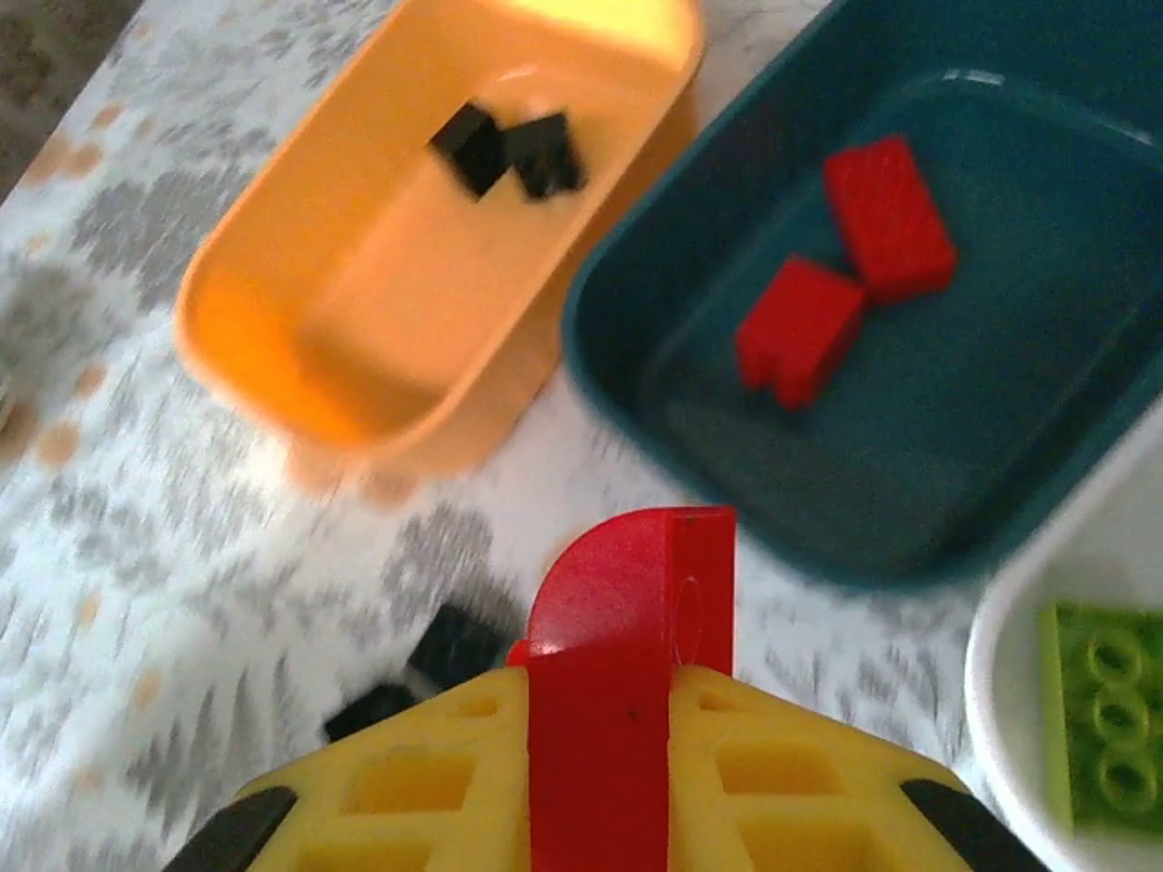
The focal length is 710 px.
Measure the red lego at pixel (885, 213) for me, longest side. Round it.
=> About 7 centimeters.
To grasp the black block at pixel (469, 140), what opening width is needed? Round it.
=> About 4 centimeters.
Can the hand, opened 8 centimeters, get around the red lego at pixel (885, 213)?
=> Yes.
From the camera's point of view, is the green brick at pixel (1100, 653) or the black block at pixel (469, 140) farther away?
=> The black block.
